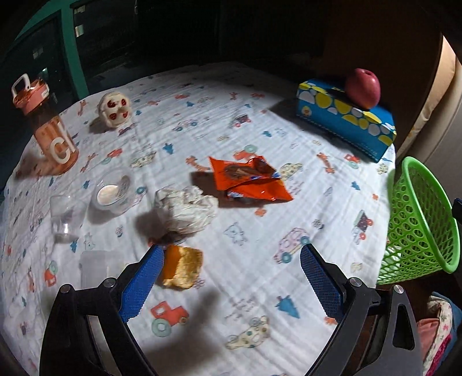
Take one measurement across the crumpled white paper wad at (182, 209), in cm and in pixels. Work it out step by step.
Physical size: about 6.5 cm
Endpoints: (155, 210), (217, 209)
Apparent size = sqrt((217 - 155)^2 + (210 - 209)^2) = 62 px
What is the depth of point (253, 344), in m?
0.127
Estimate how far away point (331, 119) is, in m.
0.296
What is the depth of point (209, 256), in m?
0.182
